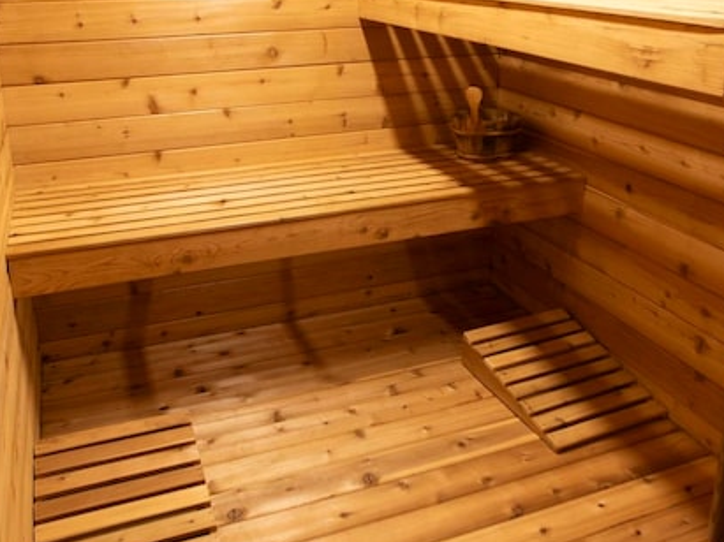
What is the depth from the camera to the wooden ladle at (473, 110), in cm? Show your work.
Opposite edges: (474, 86), (474, 135)
Actual span parallel to the image plane ≈ 21.5 cm
Span in pixels = 135 - 86 = 49 px
Focal length ≈ 730 px
Distance from the camera = focal length × actual span / span in pixels = 730 × 21.5 / 49 = 320.3 cm
